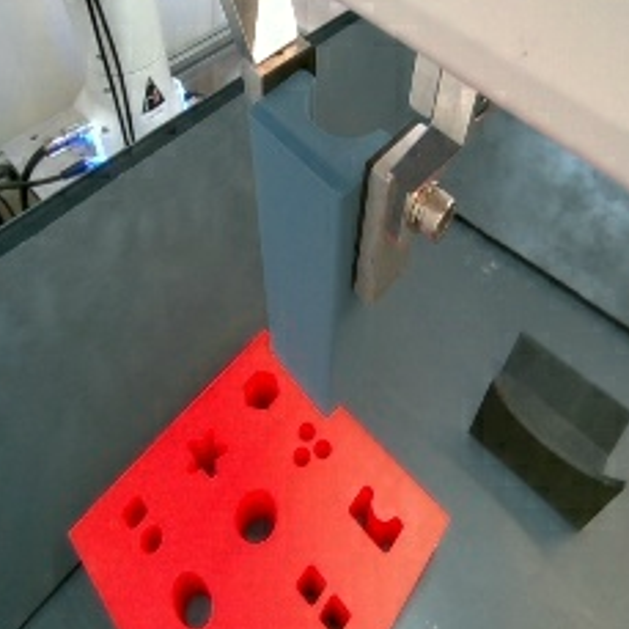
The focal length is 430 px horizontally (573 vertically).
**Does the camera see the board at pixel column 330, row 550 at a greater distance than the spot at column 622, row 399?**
no

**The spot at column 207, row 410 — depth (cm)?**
41.3cm

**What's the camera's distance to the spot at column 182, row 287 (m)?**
0.443m

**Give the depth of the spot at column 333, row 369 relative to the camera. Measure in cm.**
16.8cm

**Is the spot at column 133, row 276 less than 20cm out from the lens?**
no

